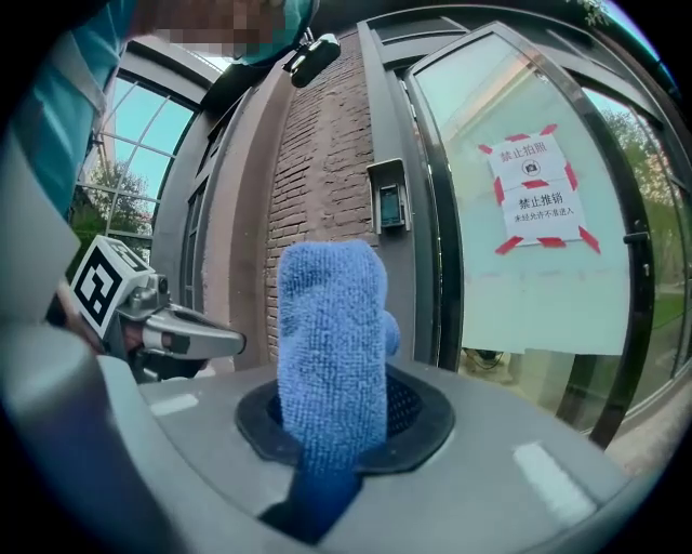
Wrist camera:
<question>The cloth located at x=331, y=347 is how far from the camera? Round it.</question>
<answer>5 centimetres</answer>
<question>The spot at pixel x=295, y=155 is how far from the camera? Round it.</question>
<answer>99 centimetres</answer>
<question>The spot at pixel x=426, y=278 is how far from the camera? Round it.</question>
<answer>63 centimetres</answer>
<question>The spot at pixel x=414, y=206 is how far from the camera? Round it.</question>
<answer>65 centimetres</answer>
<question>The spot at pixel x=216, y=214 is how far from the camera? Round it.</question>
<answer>100 centimetres</answer>
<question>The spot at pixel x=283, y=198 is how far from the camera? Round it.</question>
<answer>100 centimetres</answer>
